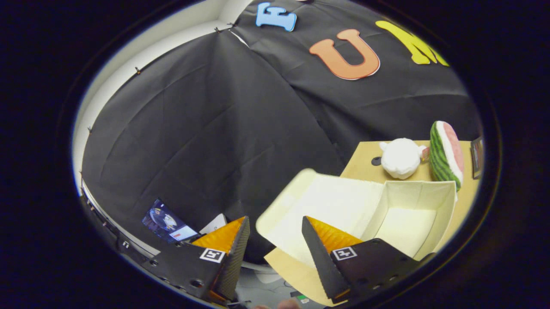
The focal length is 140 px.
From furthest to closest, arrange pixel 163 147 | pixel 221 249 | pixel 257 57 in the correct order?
pixel 257 57 → pixel 163 147 → pixel 221 249

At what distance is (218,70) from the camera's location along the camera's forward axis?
27.04 inches

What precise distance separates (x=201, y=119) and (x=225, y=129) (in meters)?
0.176

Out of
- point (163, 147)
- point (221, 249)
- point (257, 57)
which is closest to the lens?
point (221, 249)

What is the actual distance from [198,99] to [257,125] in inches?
17.17

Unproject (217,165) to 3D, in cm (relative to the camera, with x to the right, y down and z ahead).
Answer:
(-37.1, 6.0, 78.0)

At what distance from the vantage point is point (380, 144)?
478 mm

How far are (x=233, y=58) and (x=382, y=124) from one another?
3.517ft

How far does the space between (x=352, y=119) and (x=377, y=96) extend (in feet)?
0.802

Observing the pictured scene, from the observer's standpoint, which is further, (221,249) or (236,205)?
(236,205)

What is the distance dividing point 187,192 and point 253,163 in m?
0.494

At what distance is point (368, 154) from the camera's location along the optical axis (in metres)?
0.585

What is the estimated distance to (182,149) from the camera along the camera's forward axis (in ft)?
2.277

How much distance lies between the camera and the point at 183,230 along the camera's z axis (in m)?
0.506

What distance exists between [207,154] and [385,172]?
36.00 inches

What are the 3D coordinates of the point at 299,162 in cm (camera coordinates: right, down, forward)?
(13.3, 4.5, 88.7)

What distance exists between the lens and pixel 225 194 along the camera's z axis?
812 mm

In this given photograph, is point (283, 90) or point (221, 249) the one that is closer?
point (221, 249)

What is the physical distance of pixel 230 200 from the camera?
0.825 m

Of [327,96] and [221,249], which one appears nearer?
[221,249]

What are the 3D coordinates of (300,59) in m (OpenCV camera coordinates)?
(0.129, -0.670, 0.614)

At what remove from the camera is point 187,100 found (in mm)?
660

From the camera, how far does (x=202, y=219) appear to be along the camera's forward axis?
770mm
